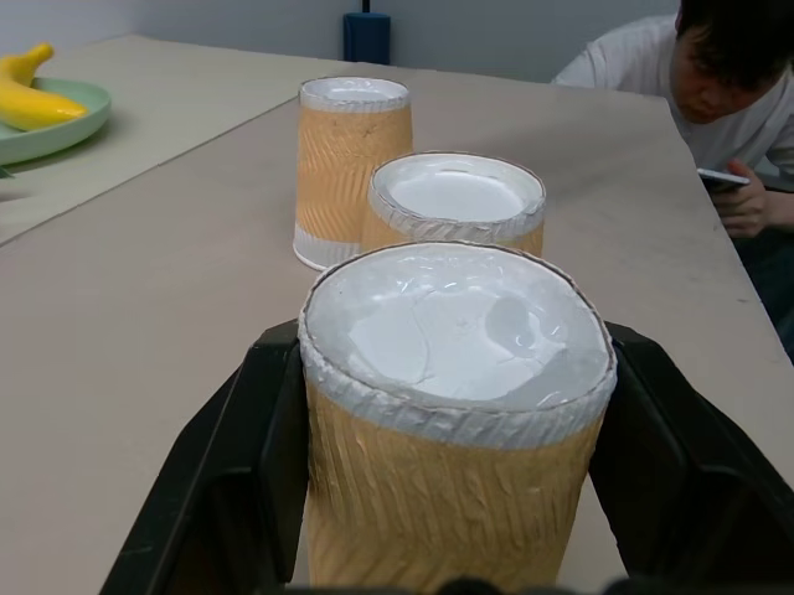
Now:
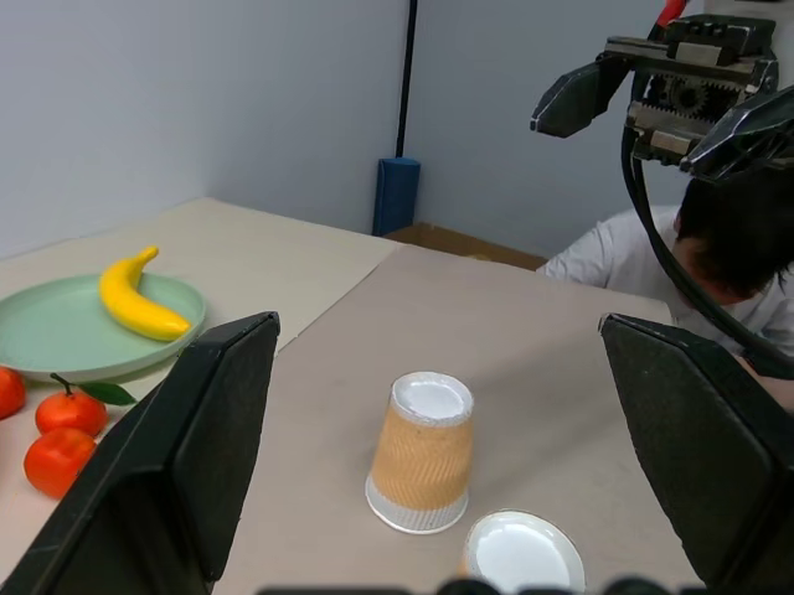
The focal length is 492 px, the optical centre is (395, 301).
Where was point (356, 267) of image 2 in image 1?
[305, 80]
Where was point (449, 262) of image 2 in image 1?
[415, 74]
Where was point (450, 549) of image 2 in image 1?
hidden
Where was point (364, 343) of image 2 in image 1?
hidden
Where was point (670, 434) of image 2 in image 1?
on the gripper
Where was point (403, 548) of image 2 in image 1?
hidden
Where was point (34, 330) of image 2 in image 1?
out of view
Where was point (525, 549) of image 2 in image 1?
[462, 187]
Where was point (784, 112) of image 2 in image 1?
out of view
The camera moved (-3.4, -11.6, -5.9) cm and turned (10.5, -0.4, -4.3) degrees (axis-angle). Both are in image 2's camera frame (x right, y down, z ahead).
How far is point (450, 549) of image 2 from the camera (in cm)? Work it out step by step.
Match in image 1: hidden, so can't triangulate
Estimated depth ≈ 29.9 cm
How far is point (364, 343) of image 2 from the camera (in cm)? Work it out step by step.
Match in image 1: hidden, so can't triangulate
Estimated depth ≈ 50.8 cm
